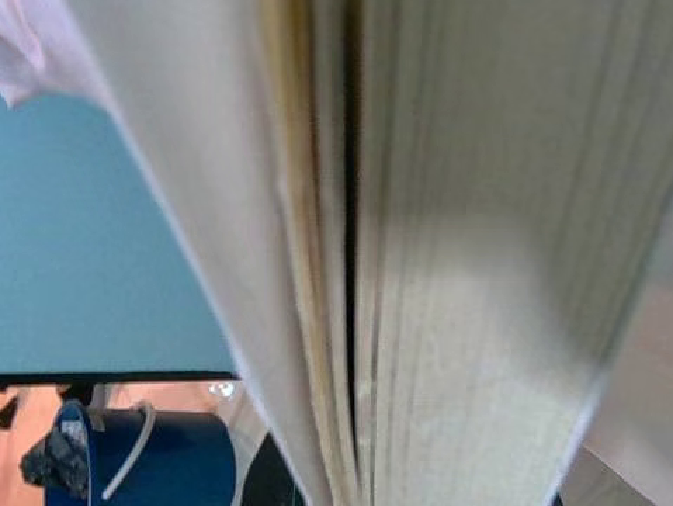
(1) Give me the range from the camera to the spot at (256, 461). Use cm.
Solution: The spot at (256, 461) sits about 7.6 centimetres away.
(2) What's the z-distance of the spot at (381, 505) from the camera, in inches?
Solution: Somewhere near 2.3 inches.
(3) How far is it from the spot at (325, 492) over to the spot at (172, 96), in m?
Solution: Roughly 0.041 metres in a straight line.
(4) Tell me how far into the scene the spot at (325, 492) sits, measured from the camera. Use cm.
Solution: 5.8 centimetres or so.
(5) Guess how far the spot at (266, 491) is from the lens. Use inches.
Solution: Depth: 2.8 inches.
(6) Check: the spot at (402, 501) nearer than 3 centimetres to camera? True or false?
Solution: false
